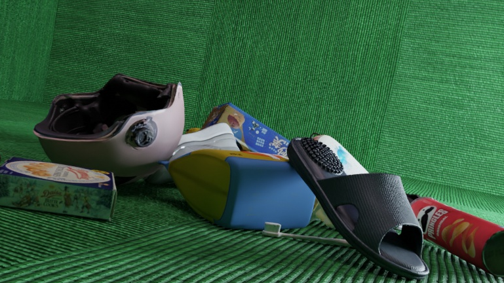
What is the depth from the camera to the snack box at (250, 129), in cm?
140.0
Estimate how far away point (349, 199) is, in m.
0.733
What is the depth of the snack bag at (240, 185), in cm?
90.8
